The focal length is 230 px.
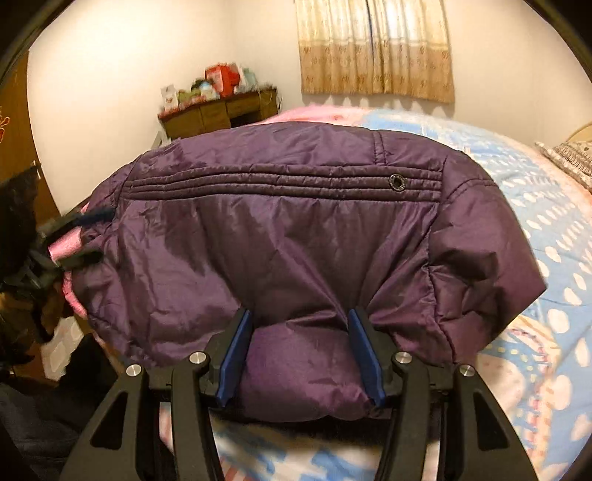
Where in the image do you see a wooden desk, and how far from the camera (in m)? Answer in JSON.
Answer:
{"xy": [218, 111], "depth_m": 1.445}

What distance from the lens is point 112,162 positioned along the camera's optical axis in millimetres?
1192

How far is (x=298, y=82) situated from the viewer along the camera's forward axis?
180.6 cm

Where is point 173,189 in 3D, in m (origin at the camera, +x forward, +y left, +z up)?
(0.150, 0.096, 0.050)

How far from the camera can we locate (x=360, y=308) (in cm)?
10.3

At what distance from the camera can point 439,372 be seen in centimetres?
6.4

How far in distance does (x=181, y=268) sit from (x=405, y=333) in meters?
0.132

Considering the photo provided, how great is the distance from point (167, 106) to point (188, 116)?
30.0cm

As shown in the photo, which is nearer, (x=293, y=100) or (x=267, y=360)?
(x=267, y=360)

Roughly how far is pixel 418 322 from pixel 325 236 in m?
0.063

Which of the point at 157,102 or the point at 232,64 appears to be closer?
the point at 157,102

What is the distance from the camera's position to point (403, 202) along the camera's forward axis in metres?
0.114

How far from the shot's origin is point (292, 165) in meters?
0.129

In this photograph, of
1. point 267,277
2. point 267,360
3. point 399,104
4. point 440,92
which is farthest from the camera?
point 399,104

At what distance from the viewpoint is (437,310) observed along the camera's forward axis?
87 millimetres

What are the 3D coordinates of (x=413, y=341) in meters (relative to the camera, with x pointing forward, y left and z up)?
(0.089, -0.052, -0.040)

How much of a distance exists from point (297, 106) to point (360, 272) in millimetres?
2437

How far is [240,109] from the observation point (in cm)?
164.9
